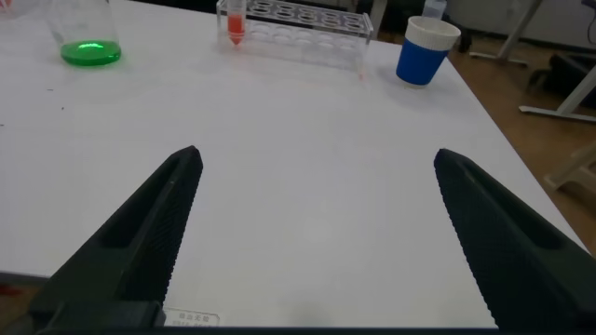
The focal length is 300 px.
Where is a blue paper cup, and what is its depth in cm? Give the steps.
Position in the image: (431, 35)
Edge pixels: (420, 85), (436, 19)
Span in pixels = √((436 − 420)² + (85 − 19)²) = 68 px
Real span ≈ 10.2 cm
Depth = focal length × real span ÷ span in pixels = 300 × 10.2 ÷ 68 = 45.0 cm
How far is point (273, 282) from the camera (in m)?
0.234
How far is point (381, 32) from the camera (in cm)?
288.3
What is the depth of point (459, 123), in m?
0.441
